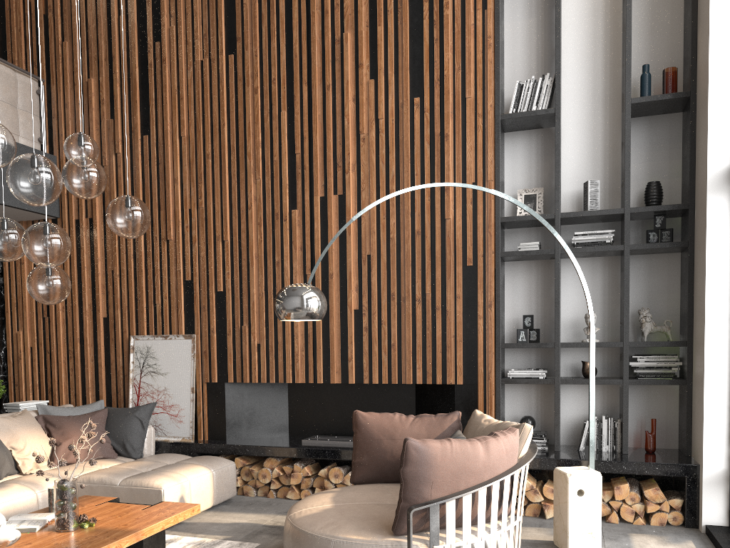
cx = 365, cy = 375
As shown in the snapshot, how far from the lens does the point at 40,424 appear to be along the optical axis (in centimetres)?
529

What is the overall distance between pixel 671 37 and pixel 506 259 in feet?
6.91

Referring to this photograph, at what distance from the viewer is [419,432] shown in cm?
415

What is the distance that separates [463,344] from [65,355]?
13.3 feet

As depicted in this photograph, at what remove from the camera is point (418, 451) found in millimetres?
3010

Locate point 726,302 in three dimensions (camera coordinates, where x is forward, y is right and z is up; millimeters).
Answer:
(4222, 2448, 497)

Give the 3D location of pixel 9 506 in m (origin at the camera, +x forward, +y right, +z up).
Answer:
(4.18, -2.38, -0.87)

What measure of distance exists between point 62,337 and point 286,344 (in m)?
2.51

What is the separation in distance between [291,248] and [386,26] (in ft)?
6.45

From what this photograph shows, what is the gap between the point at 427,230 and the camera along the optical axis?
509 cm

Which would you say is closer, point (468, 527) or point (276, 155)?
point (468, 527)

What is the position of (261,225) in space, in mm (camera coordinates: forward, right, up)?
(5553, -917, 1339)

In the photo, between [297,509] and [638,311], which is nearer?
[297,509]

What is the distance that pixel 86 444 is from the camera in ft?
17.2

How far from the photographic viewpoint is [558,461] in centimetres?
472

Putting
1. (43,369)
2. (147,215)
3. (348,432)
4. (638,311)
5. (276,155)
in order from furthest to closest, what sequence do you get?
(43,369) > (348,432) > (276,155) > (638,311) > (147,215)

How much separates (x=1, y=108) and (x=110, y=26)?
4.24ft

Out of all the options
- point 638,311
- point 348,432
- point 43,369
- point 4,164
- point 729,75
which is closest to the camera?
point 4,164

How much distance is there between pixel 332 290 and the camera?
5361 millimetres

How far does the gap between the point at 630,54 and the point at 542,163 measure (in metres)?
0.98

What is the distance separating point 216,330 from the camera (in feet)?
19.0

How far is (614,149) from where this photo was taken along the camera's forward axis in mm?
5080

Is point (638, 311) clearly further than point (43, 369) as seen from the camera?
No
